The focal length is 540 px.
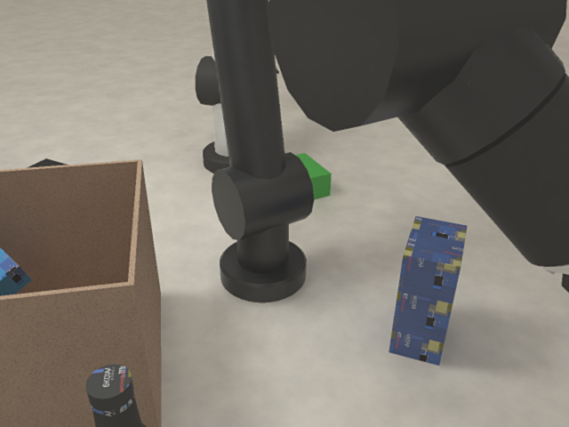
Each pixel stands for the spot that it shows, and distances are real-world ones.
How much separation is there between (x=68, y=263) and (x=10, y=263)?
12.0 centimetres

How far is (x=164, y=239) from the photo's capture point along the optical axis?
928 mm

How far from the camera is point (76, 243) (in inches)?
28.70

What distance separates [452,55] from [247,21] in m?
0.459

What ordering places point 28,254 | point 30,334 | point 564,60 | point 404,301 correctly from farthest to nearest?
point 564,60, point 28,254, point 404,301, point 30,334

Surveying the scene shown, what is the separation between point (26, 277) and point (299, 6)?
20.47 inches

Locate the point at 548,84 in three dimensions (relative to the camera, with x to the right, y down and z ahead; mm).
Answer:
(122, -60, 249)

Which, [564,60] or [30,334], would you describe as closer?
[30,334]

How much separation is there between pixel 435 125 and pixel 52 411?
1.532 feet

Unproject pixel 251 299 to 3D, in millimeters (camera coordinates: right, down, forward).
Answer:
(-48, 124, 783)

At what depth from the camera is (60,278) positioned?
2.468ft

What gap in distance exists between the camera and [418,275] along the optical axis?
63.1cm

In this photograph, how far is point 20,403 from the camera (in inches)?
20.37

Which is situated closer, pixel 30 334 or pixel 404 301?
pixel 30 334

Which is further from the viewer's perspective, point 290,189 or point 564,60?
point 564,60

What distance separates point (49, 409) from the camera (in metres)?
0.529

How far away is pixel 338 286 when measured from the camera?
824 millimetres

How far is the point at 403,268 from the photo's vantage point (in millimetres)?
634

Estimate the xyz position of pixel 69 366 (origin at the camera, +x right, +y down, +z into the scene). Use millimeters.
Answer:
(-201, 143, 506)

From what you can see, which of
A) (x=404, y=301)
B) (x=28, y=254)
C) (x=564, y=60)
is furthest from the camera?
(x=564, y=60)

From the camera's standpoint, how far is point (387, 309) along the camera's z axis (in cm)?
77.9

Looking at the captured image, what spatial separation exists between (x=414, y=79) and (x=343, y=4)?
0.149 feet

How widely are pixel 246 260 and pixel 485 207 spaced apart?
530 millimetres
